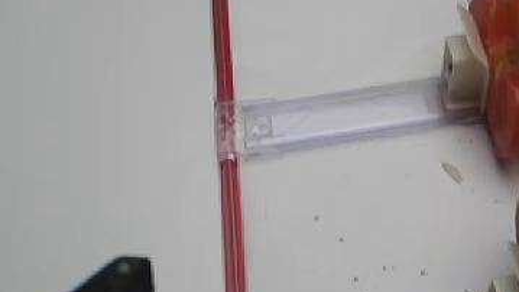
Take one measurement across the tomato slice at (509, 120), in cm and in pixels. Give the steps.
True size ~ 4.4 cm
Endpoints: (509, 70), (509, 158)
Size in the image = 158 - 70 = 88 px
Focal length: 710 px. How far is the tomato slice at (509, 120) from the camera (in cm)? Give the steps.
Distance = focal length * true size / size in the image = 710 * 4.4 / 88 = 35.5 cm
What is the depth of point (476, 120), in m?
0.40
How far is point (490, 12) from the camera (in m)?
0.37
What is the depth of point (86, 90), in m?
0.44
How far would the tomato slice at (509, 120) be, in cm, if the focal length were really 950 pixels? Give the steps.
Distance = focal length * true size / size in the image = 950 * 4.4 / 88 = 47.5 cm
